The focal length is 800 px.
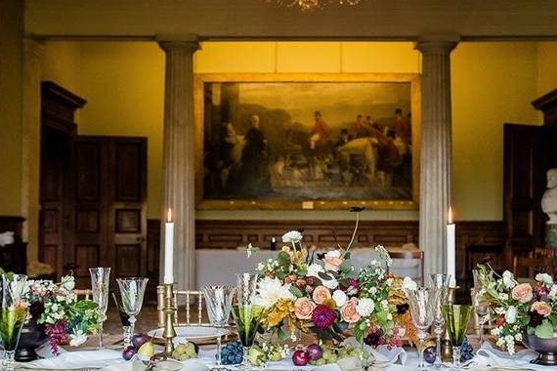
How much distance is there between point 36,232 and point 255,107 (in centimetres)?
378

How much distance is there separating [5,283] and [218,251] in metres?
6.80

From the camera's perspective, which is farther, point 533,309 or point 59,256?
point 59,256

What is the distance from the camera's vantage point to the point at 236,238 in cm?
1163

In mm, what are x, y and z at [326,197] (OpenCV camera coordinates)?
(696, 176, 11516)

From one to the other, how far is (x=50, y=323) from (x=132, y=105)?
31.5 feet

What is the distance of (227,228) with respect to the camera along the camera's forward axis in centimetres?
1163

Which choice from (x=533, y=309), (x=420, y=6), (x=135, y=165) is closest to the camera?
(x=533, y=309)

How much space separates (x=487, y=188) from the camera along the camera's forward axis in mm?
11645

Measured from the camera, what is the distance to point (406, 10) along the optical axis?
8.90 metres

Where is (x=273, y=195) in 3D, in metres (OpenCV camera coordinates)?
(-0.08, 0.15, 11.54)

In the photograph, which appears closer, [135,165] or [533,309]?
[533,309]

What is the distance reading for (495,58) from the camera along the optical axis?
11.8 m

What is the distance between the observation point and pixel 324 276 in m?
2.41

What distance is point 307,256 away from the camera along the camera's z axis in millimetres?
2525

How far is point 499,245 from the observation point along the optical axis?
11.5 meters

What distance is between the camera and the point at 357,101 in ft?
38.1

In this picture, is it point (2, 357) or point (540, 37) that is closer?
point (2, 357)

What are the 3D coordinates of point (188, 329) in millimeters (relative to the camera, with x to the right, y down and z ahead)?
(-362, 577, 3218)

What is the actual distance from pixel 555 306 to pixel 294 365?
32.3 inches

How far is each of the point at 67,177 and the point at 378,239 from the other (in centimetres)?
450

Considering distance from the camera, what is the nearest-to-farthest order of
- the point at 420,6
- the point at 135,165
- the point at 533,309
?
the point at 533,309
the point at 420,6
the point at 135,165

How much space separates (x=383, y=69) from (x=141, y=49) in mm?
3587
